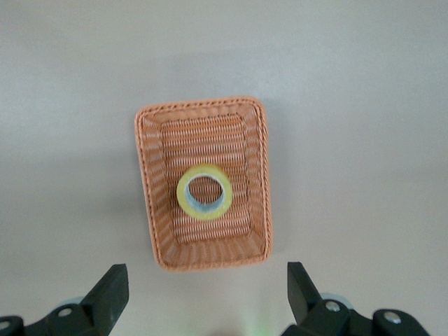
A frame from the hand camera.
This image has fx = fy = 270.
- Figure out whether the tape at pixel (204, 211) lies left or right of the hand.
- left
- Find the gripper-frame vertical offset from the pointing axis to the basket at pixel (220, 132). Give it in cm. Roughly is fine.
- 9 centimeters up
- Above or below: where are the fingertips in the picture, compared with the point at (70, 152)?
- below
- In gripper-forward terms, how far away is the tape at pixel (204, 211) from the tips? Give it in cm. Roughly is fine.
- 39 centimeters
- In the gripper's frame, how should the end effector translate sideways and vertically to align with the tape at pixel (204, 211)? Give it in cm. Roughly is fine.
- 3 centimeters left, 7 centimeters down
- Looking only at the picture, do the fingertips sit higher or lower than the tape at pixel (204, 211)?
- lower
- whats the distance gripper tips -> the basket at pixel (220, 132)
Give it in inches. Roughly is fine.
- 17 inches
